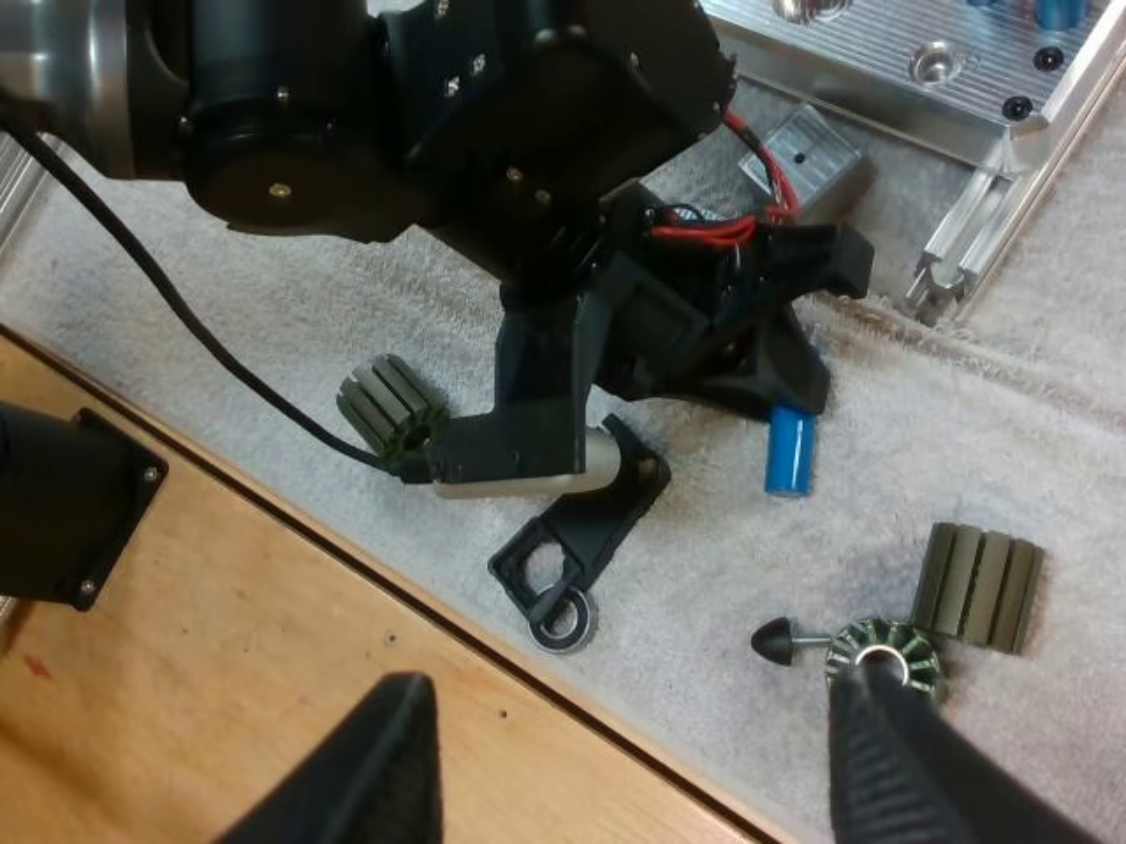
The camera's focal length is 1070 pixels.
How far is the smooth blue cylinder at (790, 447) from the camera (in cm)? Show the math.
Actual size ≈ 3.7 cm
Edges: (787, 497), (794, 409)
Apparent size = √((794 - 787)² + (497 - 409)²) = 88 px
Distance from the camera = focal length × actual size / apparent size = 1070 × 3.7 / 88 = 45.0 cm
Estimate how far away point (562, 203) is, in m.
0.337
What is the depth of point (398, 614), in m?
0.516
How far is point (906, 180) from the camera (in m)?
0.470
